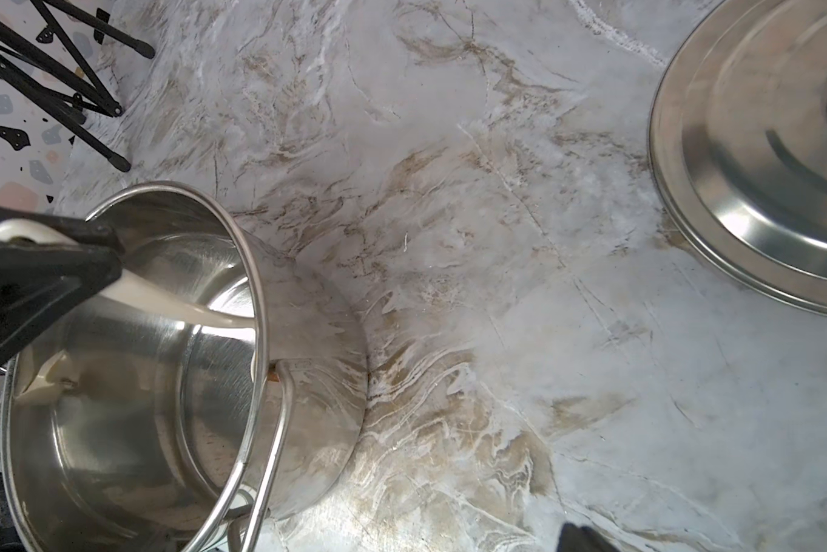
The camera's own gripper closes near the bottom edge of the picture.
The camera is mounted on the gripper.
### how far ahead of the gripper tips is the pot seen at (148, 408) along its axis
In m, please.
0.276 m from the fingertips.

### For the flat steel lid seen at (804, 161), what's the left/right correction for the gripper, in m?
0.288 m to the right.

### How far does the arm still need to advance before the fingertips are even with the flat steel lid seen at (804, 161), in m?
Estimated 0.225 m.

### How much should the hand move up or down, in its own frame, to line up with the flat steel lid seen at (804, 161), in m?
Move the gripper 0.052 m up.

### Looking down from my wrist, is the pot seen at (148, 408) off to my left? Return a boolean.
true

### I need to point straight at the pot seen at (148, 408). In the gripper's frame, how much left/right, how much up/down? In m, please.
It's 0.234 m to the left and 0.183 m down in the gripper's frame.

